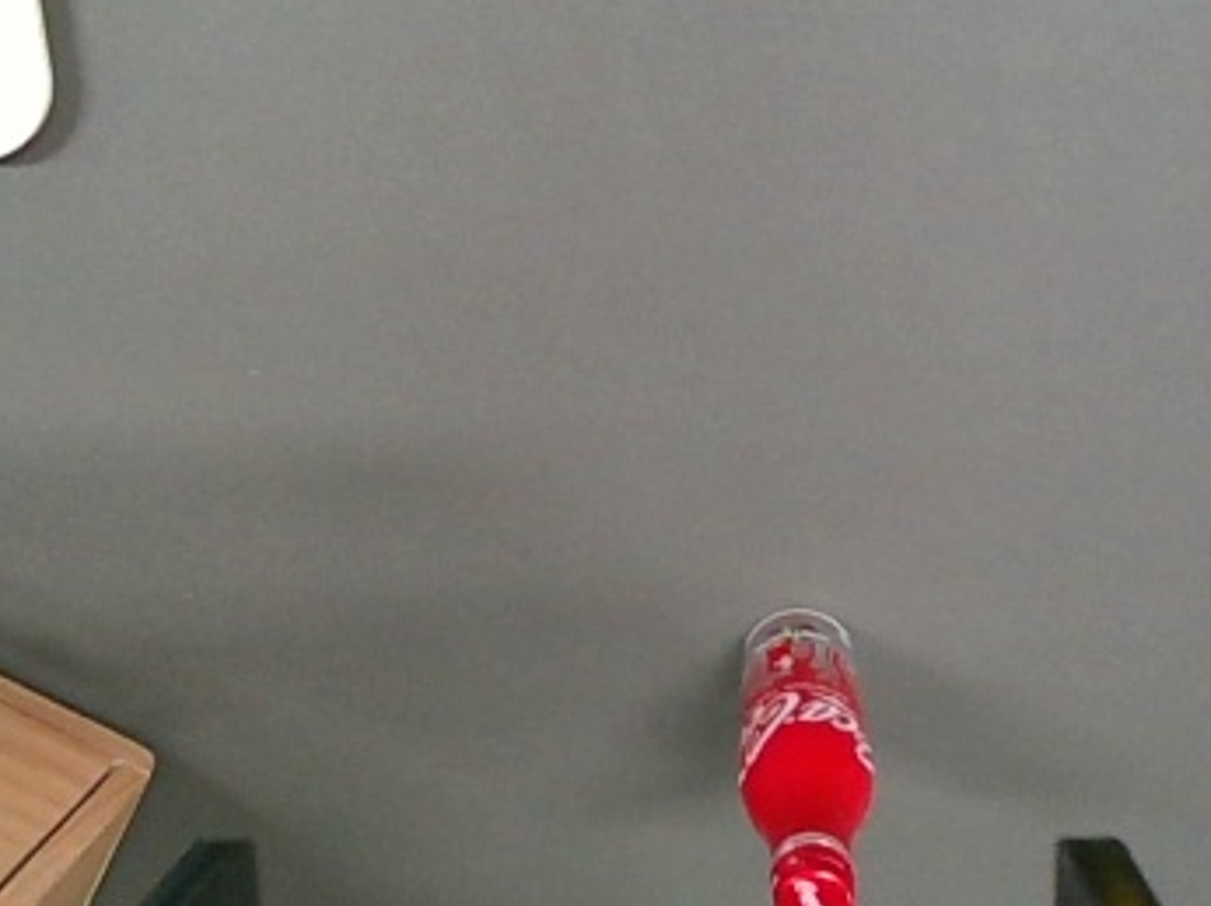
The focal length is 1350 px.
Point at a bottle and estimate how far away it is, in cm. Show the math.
Position in the image: (806, 760)
Endpoints: (740, 773), (873, 773)
Apparent span = 873 - 740 = 133 px
Actual span ≈ 5.1 cm
Distance = focal length * actual span / apparent span = 1350 * 5.1 / 133 = 51.8 cm
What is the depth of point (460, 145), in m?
0.56
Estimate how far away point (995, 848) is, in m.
0.65
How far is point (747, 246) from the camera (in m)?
0.57
